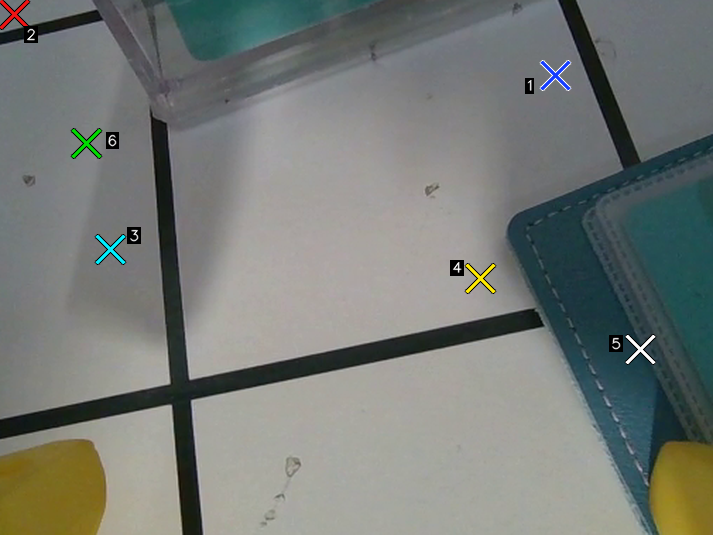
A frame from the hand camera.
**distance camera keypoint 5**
That's 9.8 centimeters.

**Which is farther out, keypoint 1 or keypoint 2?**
Keypoint 2 is the more distant one.

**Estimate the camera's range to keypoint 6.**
Close to 13.3 centimeters.

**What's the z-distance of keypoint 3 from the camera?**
Maybe 12.4 centimeters.

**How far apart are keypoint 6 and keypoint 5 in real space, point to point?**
About 12.8 centimeters.

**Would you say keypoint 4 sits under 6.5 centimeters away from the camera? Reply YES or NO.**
NO

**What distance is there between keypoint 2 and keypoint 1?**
That's roughly 14.0 centimeters.

